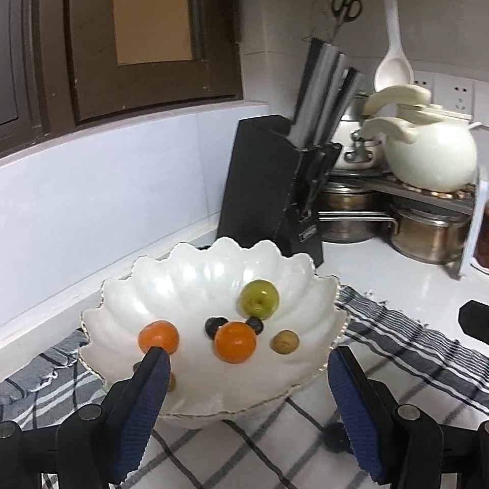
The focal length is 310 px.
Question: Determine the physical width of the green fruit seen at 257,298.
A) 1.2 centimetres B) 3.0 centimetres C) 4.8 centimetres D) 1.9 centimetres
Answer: C

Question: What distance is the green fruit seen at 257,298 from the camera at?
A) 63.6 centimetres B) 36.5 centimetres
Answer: B

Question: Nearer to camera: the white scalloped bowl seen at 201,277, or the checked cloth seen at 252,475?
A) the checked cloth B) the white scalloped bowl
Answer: A

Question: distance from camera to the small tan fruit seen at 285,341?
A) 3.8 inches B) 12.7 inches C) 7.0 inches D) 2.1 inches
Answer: B

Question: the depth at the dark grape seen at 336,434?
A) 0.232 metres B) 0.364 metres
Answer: A

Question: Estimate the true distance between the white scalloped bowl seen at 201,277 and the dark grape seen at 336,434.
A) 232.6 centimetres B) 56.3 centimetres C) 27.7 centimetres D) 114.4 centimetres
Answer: C

